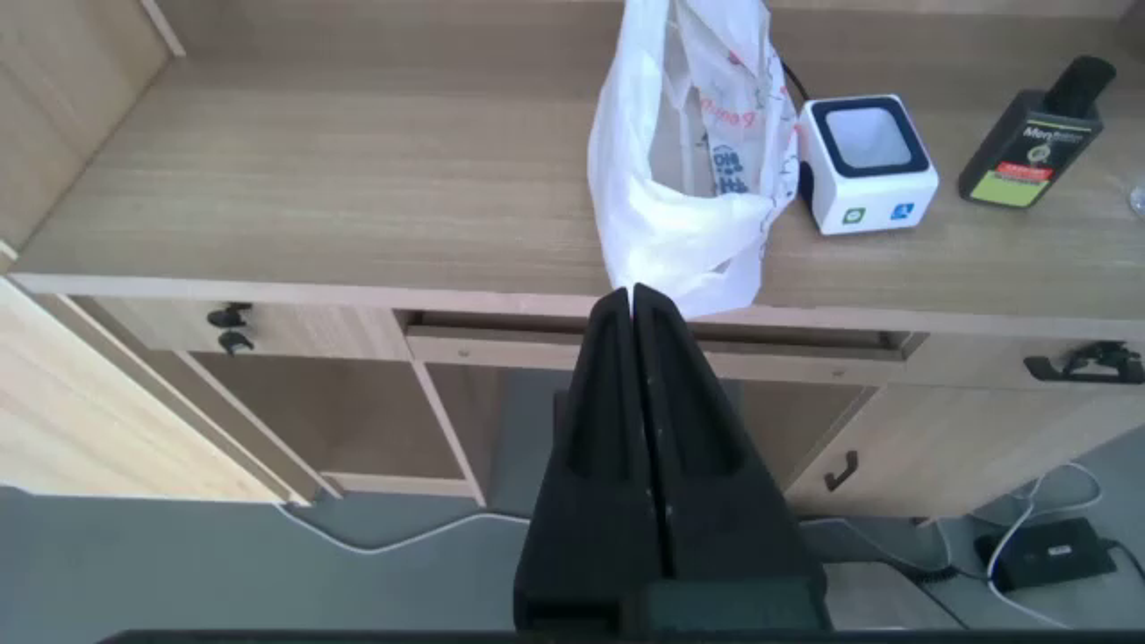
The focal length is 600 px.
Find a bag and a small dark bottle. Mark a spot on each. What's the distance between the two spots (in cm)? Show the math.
Bag: pixel (693, 149), depth ≈ 60.8 cm
Small dark bottle: pixel (1040, 136), depth ≈ 50.7 cm
Difference in the image plane ≈ 27.6 cm
Depth difference = 60.8 − 50.7 = 10.1 cm
Distance = √(difference in the image plane² + depth difference²) = √(27.6² + 10.1²) = 29.4 cm
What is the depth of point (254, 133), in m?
0.625
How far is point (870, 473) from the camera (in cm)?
85.1
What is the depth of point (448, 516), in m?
1.116
